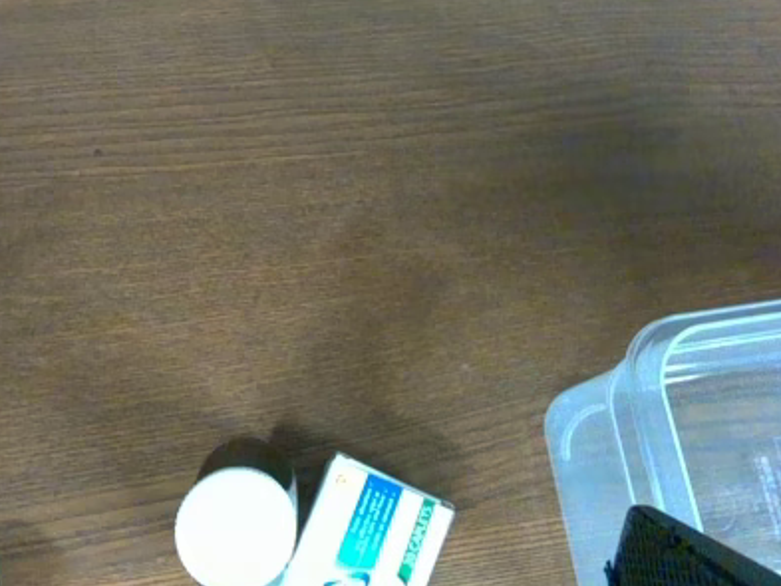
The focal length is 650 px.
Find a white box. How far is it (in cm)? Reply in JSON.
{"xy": [358, 573], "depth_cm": 23.3}
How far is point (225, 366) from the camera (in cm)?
28.2
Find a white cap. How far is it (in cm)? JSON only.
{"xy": [235, 517], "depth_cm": 15.8}
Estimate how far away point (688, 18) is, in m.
0.347
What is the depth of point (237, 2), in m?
0.336
